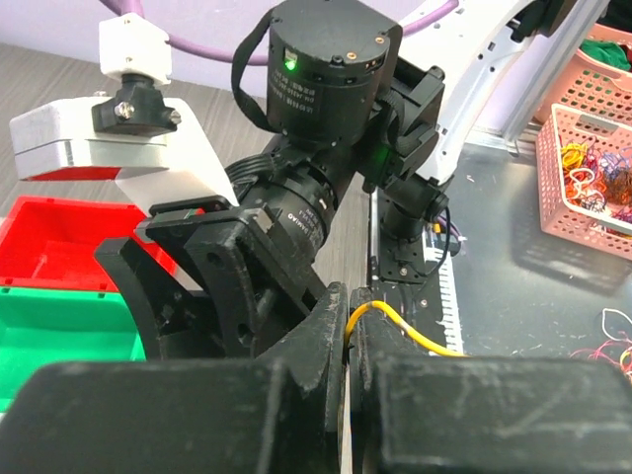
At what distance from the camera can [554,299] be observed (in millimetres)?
636

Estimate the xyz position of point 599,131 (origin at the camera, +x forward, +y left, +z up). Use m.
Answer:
(0.821, -0.581, 0.216)

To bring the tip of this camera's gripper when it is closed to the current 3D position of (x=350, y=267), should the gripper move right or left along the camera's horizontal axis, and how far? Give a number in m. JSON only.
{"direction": "right", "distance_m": 0.041}

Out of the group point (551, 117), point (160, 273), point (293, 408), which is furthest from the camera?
point (551, 117)

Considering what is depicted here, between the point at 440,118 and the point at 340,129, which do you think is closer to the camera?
the point at 340,129

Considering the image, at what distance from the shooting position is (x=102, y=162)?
15.3 centimetres

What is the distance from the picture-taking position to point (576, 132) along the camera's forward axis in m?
0.835

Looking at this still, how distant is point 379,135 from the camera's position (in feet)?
0.872

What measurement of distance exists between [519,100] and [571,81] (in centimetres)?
10.9

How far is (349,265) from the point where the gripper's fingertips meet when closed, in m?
0.479

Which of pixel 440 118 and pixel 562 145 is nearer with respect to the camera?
pixel 440 118

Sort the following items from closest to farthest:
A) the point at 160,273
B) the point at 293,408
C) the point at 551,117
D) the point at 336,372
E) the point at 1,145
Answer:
the point at 293,408 → the point at 336,372 → the point at 160,273 → the point at 1,145 → the point at 551,117

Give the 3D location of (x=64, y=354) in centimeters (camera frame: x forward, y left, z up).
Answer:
(49.7, 27.9, -13.1)

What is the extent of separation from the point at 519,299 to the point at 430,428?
0.675 m

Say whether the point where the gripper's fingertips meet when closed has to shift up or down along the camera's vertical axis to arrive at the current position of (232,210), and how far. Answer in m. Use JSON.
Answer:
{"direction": "up", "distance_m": 0.029}

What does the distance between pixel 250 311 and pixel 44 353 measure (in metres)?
0.438

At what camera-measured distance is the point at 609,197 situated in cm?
76.2

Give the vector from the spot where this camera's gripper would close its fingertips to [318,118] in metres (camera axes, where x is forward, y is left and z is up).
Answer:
(0.058, 0.009, 0.076)

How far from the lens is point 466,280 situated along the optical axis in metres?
0.634

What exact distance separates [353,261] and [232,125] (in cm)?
33.5

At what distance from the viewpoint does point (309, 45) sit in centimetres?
18.4

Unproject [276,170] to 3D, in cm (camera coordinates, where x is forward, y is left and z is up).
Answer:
(22.6, 2.0, 3.5)

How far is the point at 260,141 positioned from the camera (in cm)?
75.1

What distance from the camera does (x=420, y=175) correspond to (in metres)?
0.540

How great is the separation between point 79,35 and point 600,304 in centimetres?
99.8

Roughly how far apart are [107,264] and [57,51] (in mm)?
804

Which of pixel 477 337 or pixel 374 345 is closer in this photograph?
pixel 374 345
